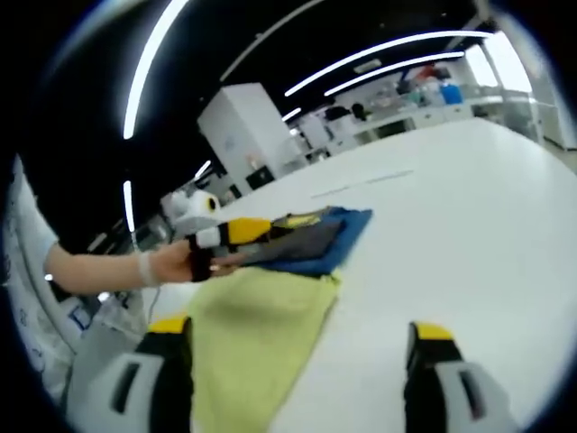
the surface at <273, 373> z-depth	142 mm
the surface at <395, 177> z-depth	374 mm
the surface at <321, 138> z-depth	2284 mm
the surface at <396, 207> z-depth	275 mm
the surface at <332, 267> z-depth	224 mm
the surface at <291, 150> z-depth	2621 mm
